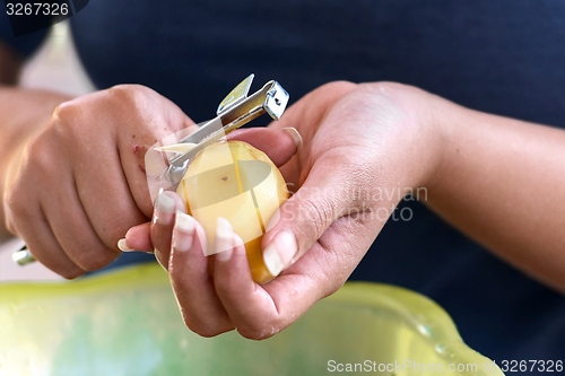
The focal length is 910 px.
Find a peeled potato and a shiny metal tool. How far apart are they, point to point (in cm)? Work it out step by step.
Peeled potato: pixel (235, 195), depth ≈ 39.4 cm
Shiny metal tool: pixel (216, 131), depth ≈ 39.9 cm
Difference across the image ≈ 3.0 cm
Depth difference = 39.9 - 39.4 = 0.5 cm
Straight-line distance = √(difference across the image² + depth difference²) = √(3.0² + 0.5²) = 3.0 cm
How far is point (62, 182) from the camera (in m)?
0.451
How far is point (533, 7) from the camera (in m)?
0.536
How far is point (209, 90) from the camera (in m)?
0.582
